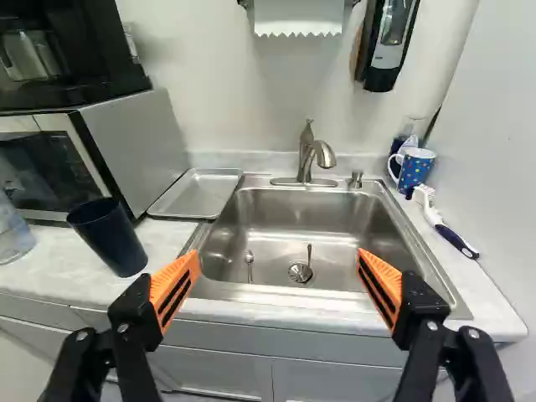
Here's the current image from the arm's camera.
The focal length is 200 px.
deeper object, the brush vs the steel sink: steel sink
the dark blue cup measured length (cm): 18.2
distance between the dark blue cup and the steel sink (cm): 73.2
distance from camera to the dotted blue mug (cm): 65.6
